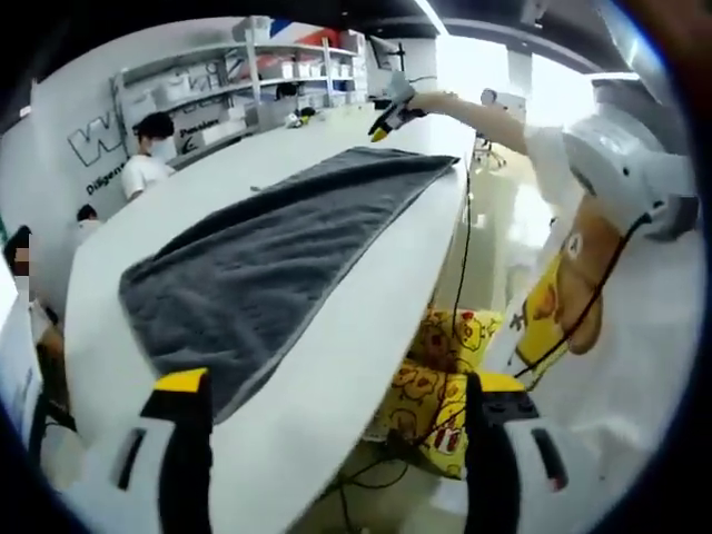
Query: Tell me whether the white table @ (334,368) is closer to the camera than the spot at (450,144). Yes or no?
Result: Yes
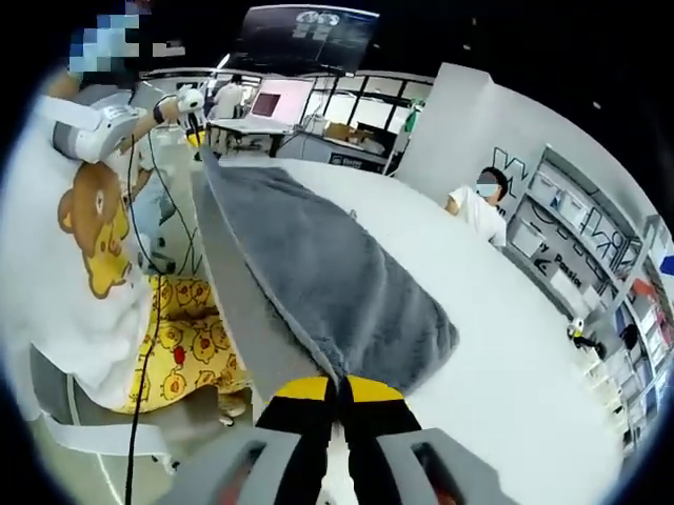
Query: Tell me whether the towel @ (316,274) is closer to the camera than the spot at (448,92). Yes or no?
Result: Yes
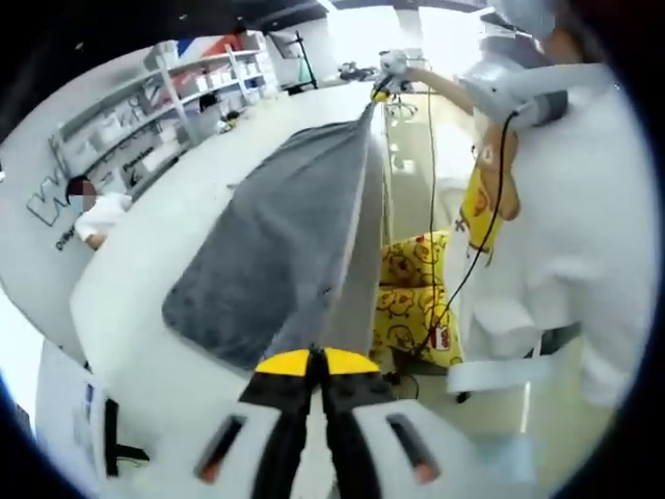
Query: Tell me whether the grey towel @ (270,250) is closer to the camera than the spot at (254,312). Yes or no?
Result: No
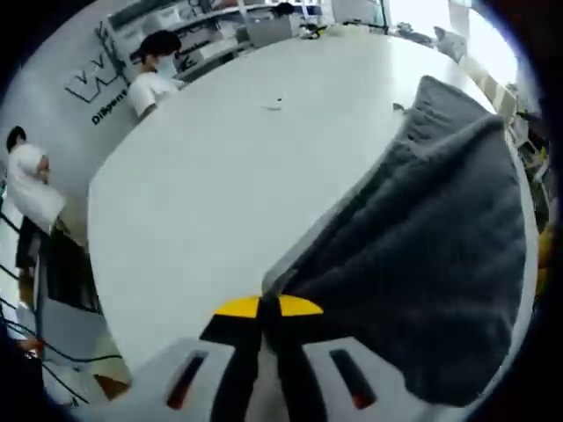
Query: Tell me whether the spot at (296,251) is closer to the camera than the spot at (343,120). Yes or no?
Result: Yes
